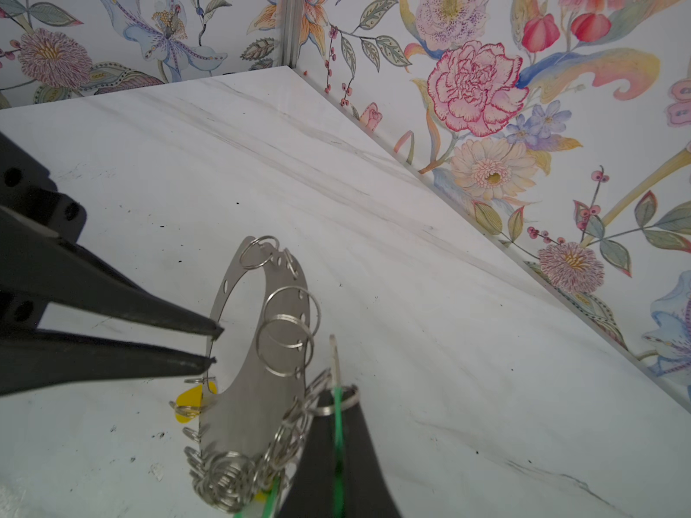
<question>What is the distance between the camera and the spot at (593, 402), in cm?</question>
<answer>~39.3 centimetres</answer>
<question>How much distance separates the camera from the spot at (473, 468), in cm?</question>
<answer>~31.1 centimetres</answer>
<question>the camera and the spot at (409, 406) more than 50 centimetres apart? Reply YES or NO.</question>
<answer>NO</answer>
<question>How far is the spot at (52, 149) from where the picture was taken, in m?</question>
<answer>~0.376 metres</answer>
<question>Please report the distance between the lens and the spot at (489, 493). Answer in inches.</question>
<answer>~11.9 inches</answer>
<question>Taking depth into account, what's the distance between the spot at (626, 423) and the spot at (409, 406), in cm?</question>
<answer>~29.4 centimetres</answer>
